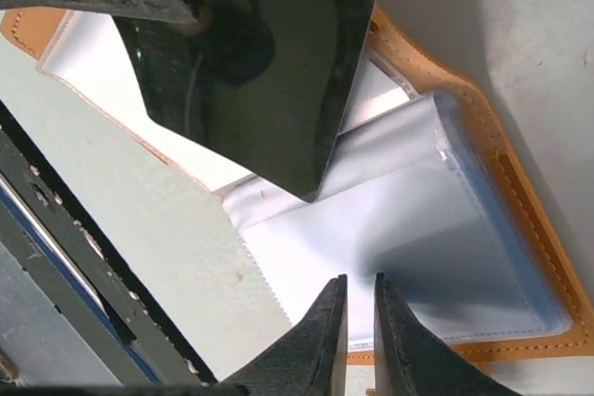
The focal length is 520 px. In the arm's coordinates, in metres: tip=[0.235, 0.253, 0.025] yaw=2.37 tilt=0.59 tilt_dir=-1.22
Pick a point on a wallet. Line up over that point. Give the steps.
Wallet: pixel (475, 255)
Going straight down, the gripper lands at: (386, 257)
Offset right in the image ≈ 0.031 m
Offset up in the image ≈ 0.021 m
Image right, in the arm's axes = (cos(yaw), sin(yaw)) = (cos(2.37), sin(2.37)) = (-0.717, 0.697)
Image up, in the arm's axes = (-sin(yaw), cos(yaw)) = (-0.697, -0.717)
Move = offset right * image right + offset up * image up = 0.031 * (-0.717, 0.697) + 0.021 * (-0.697, -0.717) = (-0.037, 0.007) m
Target = tip + move = (0.235, 0.253) + (-0.037, 0.007) = (0.198, 0.260) m
Length of the move = sqrt((-0.037)^2 + 0.007^2) = 0.038 m
Lined up before moving (within 0.02 m)? 0.038 >= 0.02, so no
